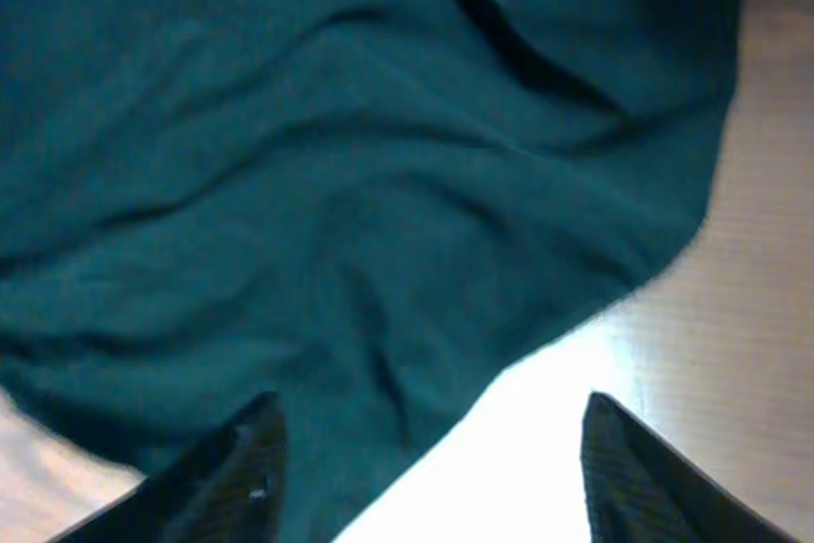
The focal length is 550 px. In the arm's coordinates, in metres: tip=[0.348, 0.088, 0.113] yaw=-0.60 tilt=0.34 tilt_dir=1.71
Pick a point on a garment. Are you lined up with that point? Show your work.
Garment: at (300, 159)
Spot straight below the gripper: (510, 270)
Error right in the picture ~ -0.086 m
Error up in the picture ~ 0.041 m
Picture right, in the arm's axes = (cos(yaw), sin(yaw)) = (cos(-0.60), sin(-0.60)) = (0.825, -0.565)
Picture up, in the arm's axes = (-sin(yaw), cos(yaw)) = (0.565, 0.825)
Move = error right * picture right + error up * picture up = -0.086 * (0.825, -0.565) + 0.041 * (0.565, 0.825) = (-0.048, 0.082) m
New position = tip + move = (0.348, 0.088) + (-0.048, 0.082) = (0.300, 0.170) m
Length of the move = sqrt((-0.048)**2 + 0.082**2) = 0.095 m
Lined up (within 0.02 m)? 0.095 >= 0.02, so no
